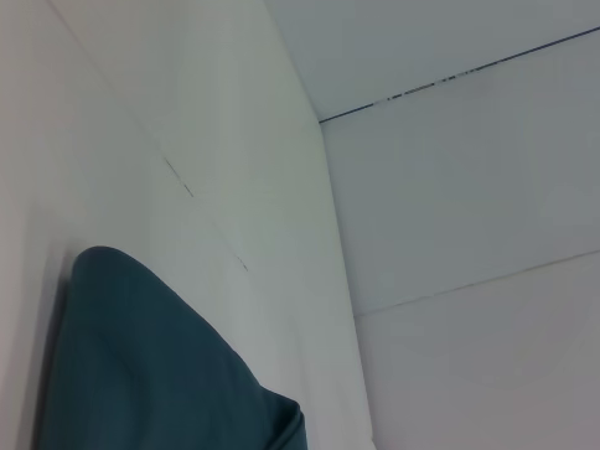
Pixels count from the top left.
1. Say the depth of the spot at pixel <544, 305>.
1.025 m
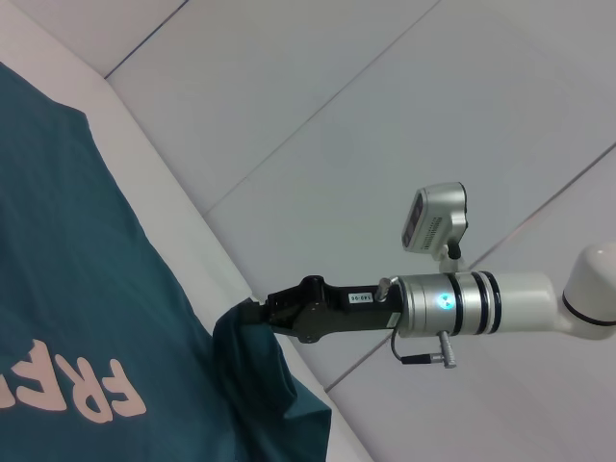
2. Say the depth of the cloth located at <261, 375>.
0.537 m
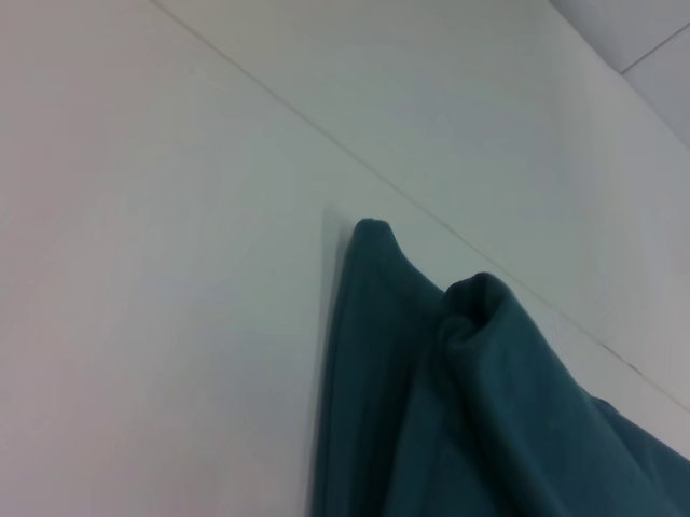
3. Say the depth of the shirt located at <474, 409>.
0.237 m
